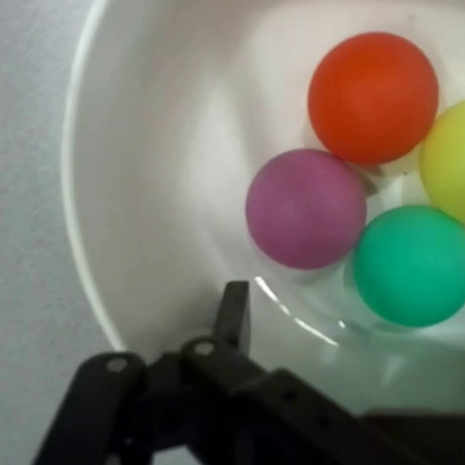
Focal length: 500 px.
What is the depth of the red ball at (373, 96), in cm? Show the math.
Real span ≈ 3.8 cm
Edge pixels: (373, 33), (373, 164)
Span in pixels = 164 - 33 = 131 px
Distance = focal length × real span / span in pixels = 500 × 3.8 / 131 = 14.5 cm
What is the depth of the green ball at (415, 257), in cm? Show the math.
Real span ≈ 3.7 cm
Edge pixels: (415, 205), (415, 326)
Span in pixels = 326 - 205 = 121 px
Distance = focal length × real span / span in pixels = 500 × 3.7 / 121 = 15.3 cm
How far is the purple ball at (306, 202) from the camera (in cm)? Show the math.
Real span ≈ 3.8 cm
Edge pixels: (306, 149), (306, 269)
Span in pixels = 269 - 149 = 120 px
Distance = focal length × real span / span in pixels = 500 × 3.8 / 120 = 15.8 cm
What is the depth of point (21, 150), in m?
0.20
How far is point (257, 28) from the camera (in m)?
0.16
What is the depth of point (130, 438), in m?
0.10
